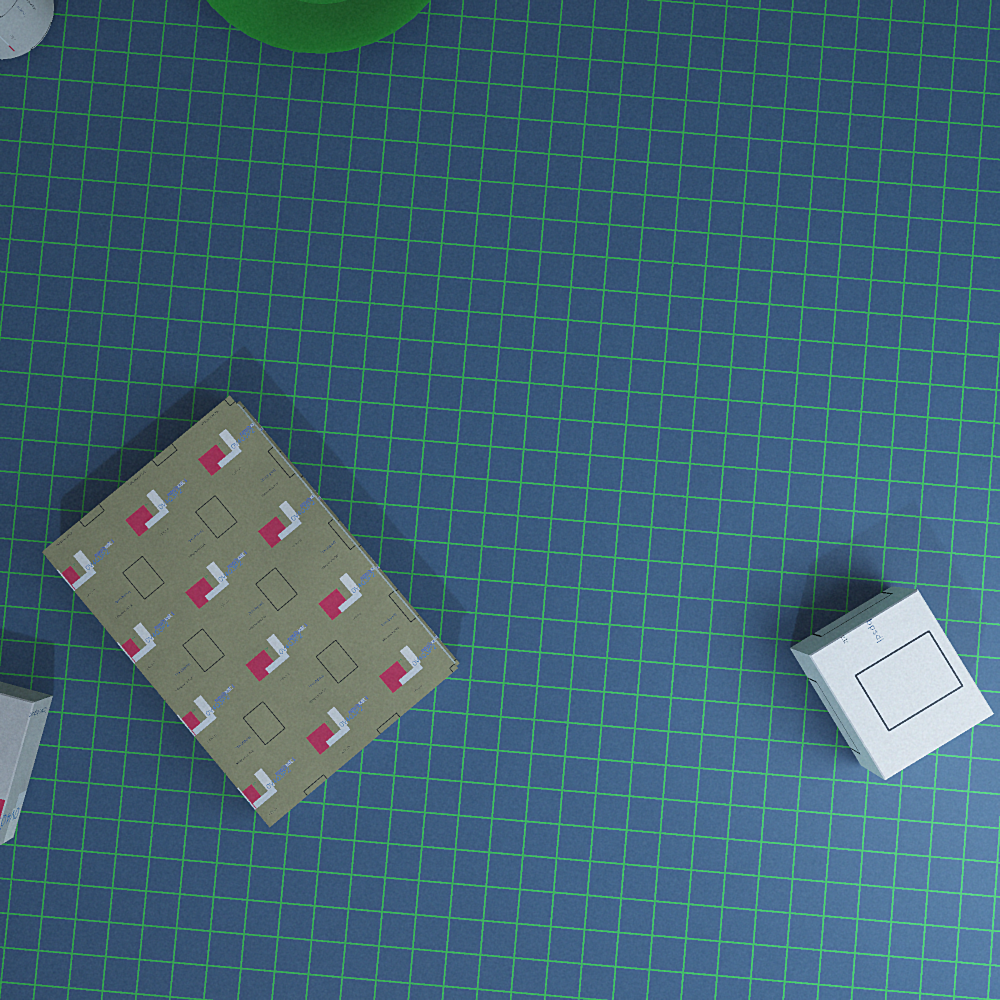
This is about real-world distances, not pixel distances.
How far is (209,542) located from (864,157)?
0.45 meters

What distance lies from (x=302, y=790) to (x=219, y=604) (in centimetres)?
11.6

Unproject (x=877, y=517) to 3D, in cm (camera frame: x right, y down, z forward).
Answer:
(22.5, 1.0, 65.7)

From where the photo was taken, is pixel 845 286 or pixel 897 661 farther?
pixel 845 286

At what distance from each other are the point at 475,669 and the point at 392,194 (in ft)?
0.95

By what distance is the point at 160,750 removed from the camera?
65.2cm

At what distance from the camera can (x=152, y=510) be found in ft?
2.07

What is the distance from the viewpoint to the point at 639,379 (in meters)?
0.66

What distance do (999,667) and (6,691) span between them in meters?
0.58

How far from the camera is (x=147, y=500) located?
63.2cm

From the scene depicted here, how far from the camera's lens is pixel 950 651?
61.3 cm

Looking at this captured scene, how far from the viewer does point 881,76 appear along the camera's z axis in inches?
26.27

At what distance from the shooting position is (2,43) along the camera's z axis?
64.4 centimetres

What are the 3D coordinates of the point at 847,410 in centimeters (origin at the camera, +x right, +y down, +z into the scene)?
(20.8, -5.4, 66.0)

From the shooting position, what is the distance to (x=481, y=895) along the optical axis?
2.130ft

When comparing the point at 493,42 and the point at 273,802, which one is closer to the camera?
the point at 273,802
